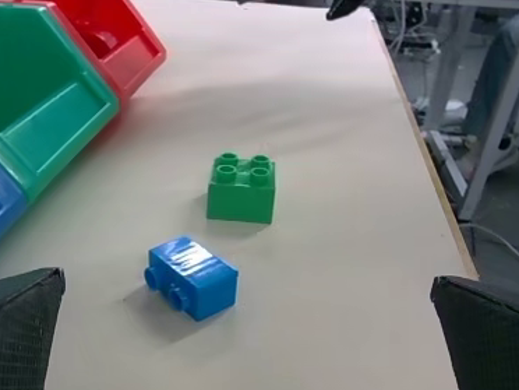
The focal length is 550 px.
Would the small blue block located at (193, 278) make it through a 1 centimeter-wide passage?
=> no
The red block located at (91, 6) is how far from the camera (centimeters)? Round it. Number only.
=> 40
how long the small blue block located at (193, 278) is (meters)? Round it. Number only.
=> 0.04
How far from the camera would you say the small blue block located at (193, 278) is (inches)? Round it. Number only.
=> 8
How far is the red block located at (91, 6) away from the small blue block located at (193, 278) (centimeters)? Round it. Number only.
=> 29
